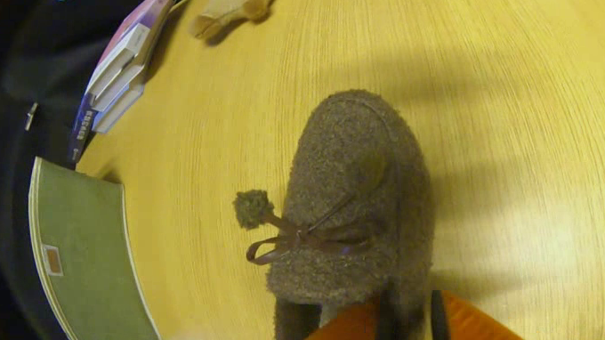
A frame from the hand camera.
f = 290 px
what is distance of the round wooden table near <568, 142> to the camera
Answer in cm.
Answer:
13.3 cm
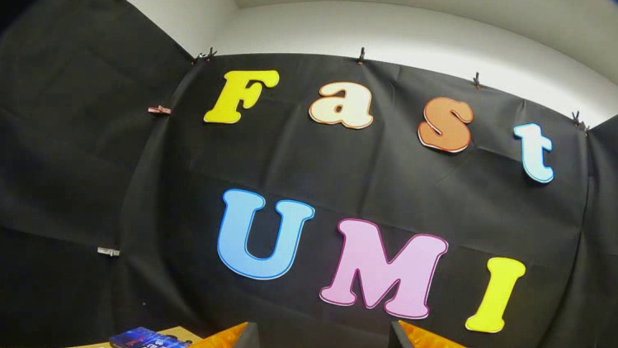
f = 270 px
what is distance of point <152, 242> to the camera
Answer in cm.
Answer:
101.6 cm
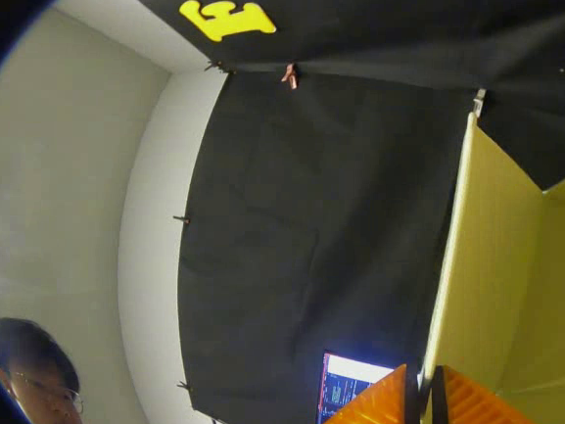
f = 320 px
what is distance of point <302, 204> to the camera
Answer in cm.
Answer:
119.8 cm
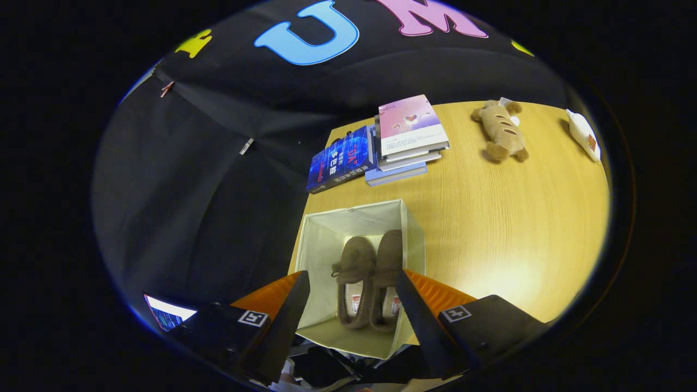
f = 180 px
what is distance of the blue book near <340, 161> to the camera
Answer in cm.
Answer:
52.6 cm
